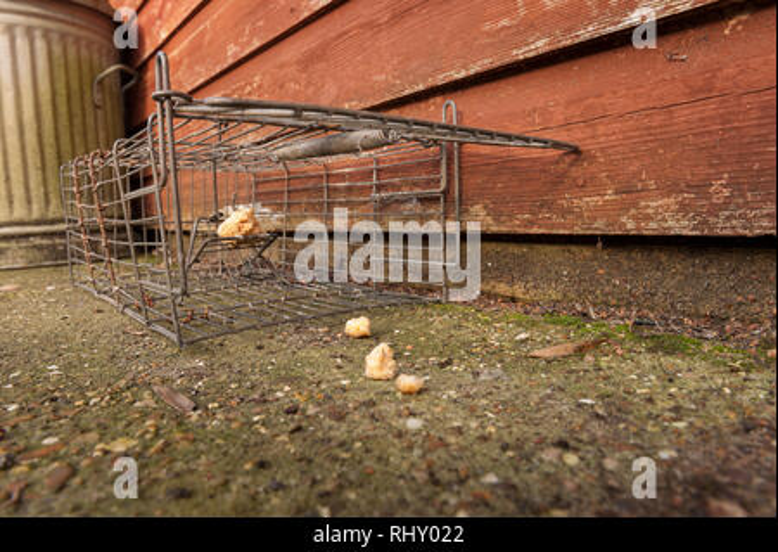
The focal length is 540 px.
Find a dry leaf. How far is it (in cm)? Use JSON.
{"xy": [566, 348], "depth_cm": 34.7}
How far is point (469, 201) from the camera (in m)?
0.486
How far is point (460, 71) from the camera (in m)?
0.473
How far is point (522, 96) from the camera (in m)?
0.440
